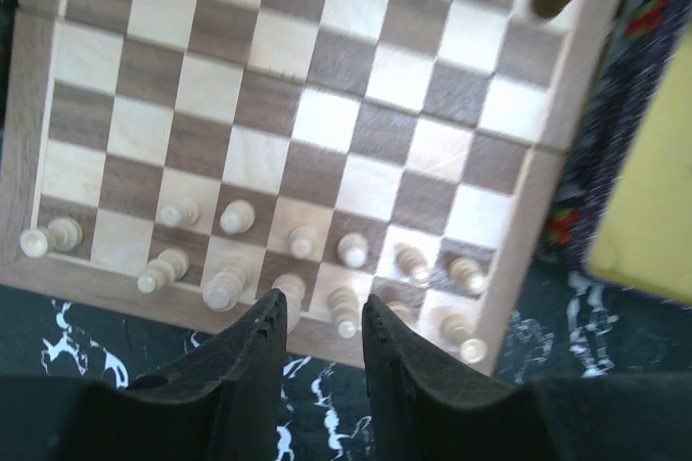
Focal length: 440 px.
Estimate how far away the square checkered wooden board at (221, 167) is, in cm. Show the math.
Real span ~ 29.0 cm
Edge pixels: (4, 156), (553, 186)
Span in pixels = sqrt((553 - 4)**2 + (186 - 156)**2) = 550 px
Depth = focal length * real span / span in pixels = 440 * 29.0 / 550 = 23.2 cm
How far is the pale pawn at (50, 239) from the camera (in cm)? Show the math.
Real span ~ 3.0 cm
Edge pixels: (23, 250), (81, 227)
Span in pixels = sqrt((81 - 23)**2 + (250 - 227)**2) = 62 px
Depth = focal length * real span / span in pixels = 440 * 3.0 / 62 = 21.3 cm
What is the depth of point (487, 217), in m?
0.24
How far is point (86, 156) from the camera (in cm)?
22.8
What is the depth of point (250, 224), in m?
0.23
